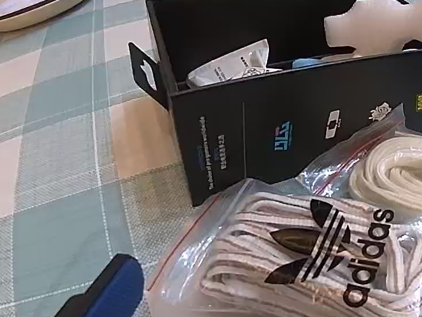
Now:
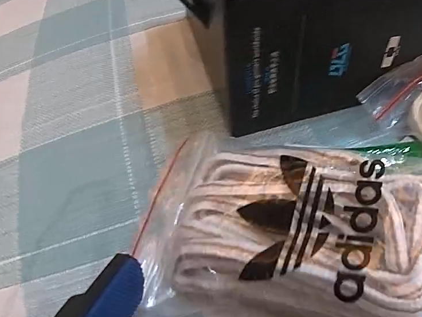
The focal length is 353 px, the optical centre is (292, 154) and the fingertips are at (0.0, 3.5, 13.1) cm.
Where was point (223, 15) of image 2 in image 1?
[172, 108]
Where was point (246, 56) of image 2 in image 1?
[196, 140]
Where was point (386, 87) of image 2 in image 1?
[330, 157]
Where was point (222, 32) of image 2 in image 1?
[173, 122]
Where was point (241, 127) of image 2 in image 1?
[199, 197]
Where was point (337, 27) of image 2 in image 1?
[277, 109]
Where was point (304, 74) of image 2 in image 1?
[250, 151]
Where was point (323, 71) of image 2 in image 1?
[269, 147]
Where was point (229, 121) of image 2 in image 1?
[189, 192]
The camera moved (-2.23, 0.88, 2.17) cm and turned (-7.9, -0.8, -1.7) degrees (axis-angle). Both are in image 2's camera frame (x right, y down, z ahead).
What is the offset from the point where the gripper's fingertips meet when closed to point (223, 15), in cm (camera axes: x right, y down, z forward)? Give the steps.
In image 1: (172, 108)
Lens distortion: large, but it mostly cancels out here
Without the rotation = (172, 108) rotated by (7.9, 0.8, 1.7) degrees = (176, 54)
Parallax in x = 176 − 223 = -47 px
Pixels from centre = 176 − 292 = -116 px
Depth = (focal length × move right − pixels from centre × move ahead) ÷ parallax = (353 × (-2.23) − (-116) × 2.17) ÷ (-47) = (-787.19 − (-251.72)) ÷ (-47) = -535.47 ÷ (-47) = 11.4 cm
Right of the camera ≈ -2.4 cm
Down from the camera ≈ -4.8 cm
From the fingertips = (right, down, depth) − fingertips = (-2.4, -4.8, 11.4) − (0.0, 3.5, 13.1) = (-2.4, -8.3, -1.7) cm
Between the fingers? no
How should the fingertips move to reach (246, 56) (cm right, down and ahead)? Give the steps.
In image 1: (196, 140)
Lens distortion: small
Without the rotation = (196, 140) rotated by (7.9, 0.8, 1.7) degrees = (201, 88)
Parallax in x = 201 − 246 = -45 px
Pixels from centre = 201 − 292 = -91 px
Depth = (focal length × move right − pixels from centre × move ahead) ÷ parallax = (353 × (-2.23) − (-91) × 2.17) ÷ (-45) = (-787.19 − (-197.47)) ÷ (-45) = -589.72 ÷ (-45) = 13.1 cm
Right of the camera = (x − centre x) × depth ÷ focal length = (246 − 292) × 13.1 ÷ 353 = -1.7 cm
Down from the camera = (y − centre y) × depth ÷ focal length = (56 − 154) × 13.1 ÷ 353 = -3.6 cm
From the fingertips = (right, down, depth) − fingertips = (-1.7, -3.6, 13.1) − (0.0, 3.5, 13.1) = (-1.7, -7.1, 0.0) cm
Between the fingers? no
